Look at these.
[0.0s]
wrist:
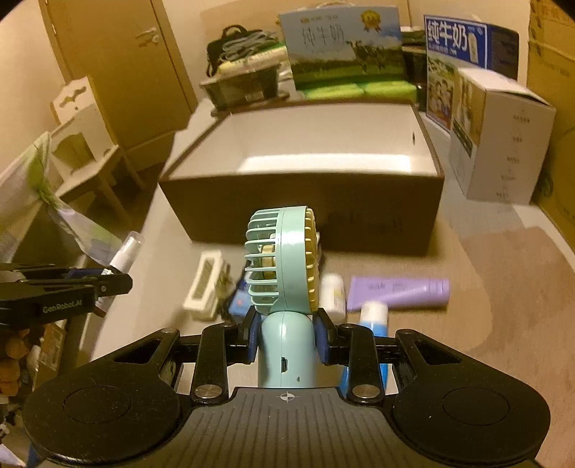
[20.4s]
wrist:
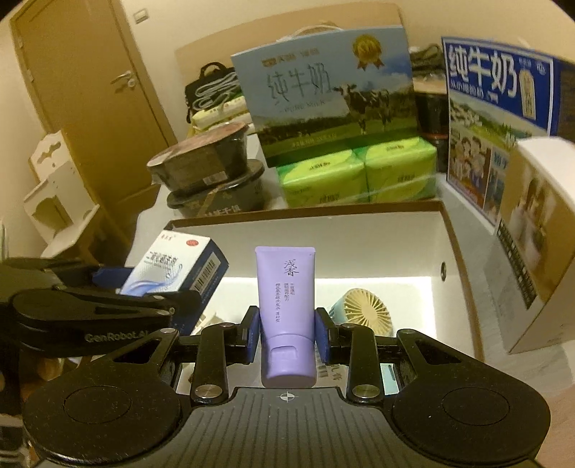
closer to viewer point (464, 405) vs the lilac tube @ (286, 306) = point (464, 405)
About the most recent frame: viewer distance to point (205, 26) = 105 centimeters
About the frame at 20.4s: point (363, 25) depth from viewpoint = 110 centimeters
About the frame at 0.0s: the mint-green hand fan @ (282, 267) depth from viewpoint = 12 centimeters
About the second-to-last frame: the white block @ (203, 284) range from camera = 31 centimeters
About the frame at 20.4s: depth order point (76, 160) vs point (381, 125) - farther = point (76, 160)
